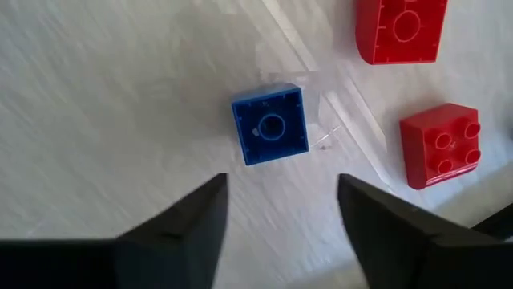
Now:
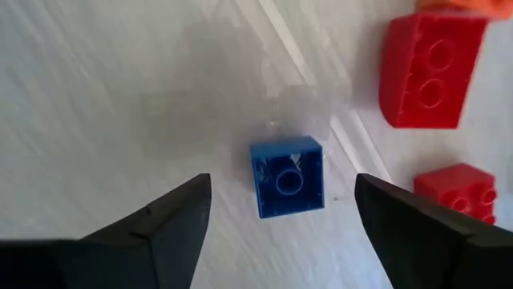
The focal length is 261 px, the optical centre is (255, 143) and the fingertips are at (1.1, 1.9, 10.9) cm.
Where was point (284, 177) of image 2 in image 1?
[265, 122]
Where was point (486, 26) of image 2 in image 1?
out of view
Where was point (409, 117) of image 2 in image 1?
[384, 53]
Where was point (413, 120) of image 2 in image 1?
[389, 55]
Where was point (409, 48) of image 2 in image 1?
out of view
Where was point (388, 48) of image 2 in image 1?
out of view
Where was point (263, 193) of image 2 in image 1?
[247, 140]
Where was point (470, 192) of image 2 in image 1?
[454, 127]
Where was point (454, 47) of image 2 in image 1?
out of view
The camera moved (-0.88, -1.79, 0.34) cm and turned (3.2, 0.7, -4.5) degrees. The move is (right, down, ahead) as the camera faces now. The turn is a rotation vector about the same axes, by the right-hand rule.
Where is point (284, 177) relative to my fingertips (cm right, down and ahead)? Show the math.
In image 1: (265, 122)
Lens distortion: small
With the camera's turn undone = (265, 122) rotated by (-3.2, -0.7, 4.5) degrees = (263, 137)
Shift in y = 137 − 177 = -40 px
Pixels from centre = 137 − 143 = -6 px
Depth = (focal length × move down − pixels from centre × move ahead) / shift = (261 × (-1.79) − (-6) × 0.34) / (-40) = (-467.19 − (-2.04)) / (-40) = -465.15 / (-40) = 11.6 cm
Right of the camera = (x − centre x) × depth / focal length = (284 − 255) × 11.6 / 261 = 1.3 cm
Down from the camera = (y − centre y) × depth / focal length = (177 − 143) × 11.6 / 261 = 1.5 cm
Offset = (right, down, depth) − fingertips = (1.3, 1.5, 11.6) − (1.1, 1.9, 10.9) = (0.2, -0.4, 0.7) cm
If I closed now, would that point be between the fingertips? maybe
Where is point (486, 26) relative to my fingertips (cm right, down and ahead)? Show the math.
In image 1: out of view, so can't triangulate
Depth ≈ 10.4 cm
Right of the camera = (x − centre x) × depth / focal length = (486 − 255) × 10.4 / 261 = 9.2 cm
Down from the camera = (y − centre y) × depth / focal length = (26 − 143) × 10.4 / 261 = -4.7 cm
Offset = (right, down, depth) − fingertips = (9.2, -4.7, 10.4) − (1.1, 1.9, 10.9) = (8.1, -6.6, -0.5) cm
If I closed now, would that point be between the fingertips? no
